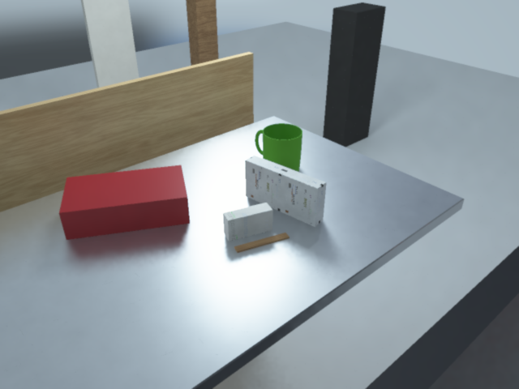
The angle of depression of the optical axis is 32 deg.
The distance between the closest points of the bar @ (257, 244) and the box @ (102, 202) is 12.3 cm.
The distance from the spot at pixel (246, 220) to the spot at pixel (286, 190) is 11.3 cm.
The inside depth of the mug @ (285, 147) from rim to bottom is 9.6 cm.
